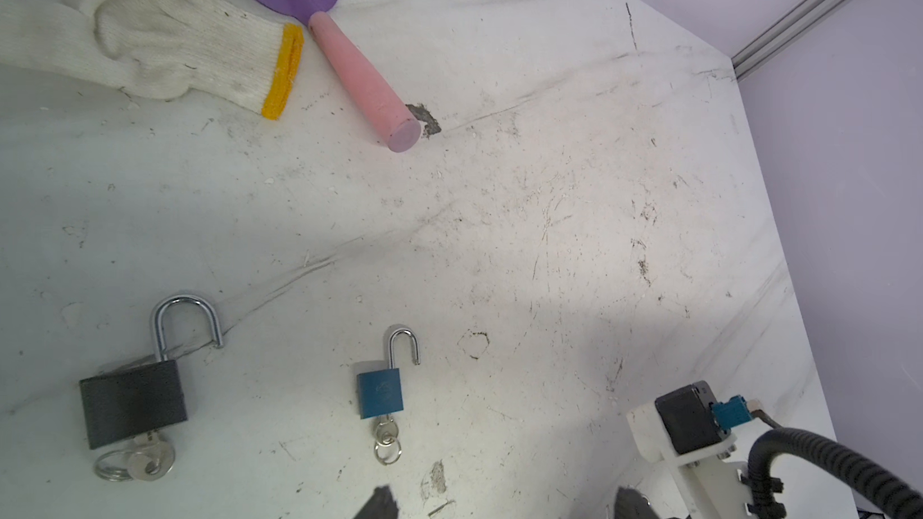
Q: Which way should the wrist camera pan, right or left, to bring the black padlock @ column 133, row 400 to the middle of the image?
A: left
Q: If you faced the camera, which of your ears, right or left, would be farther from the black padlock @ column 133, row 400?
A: left
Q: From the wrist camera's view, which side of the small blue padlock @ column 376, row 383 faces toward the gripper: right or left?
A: right
